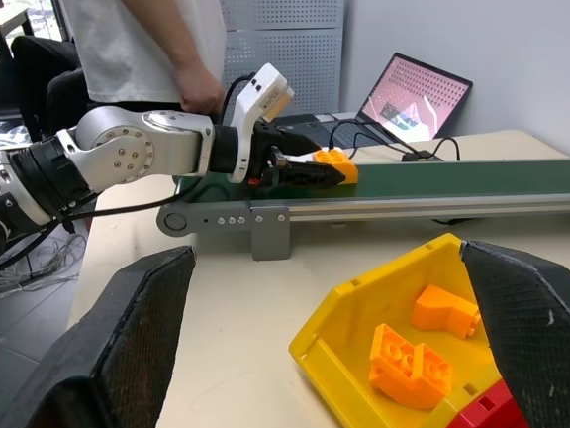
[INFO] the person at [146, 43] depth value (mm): 805
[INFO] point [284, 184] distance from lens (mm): 418
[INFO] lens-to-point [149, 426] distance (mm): 71
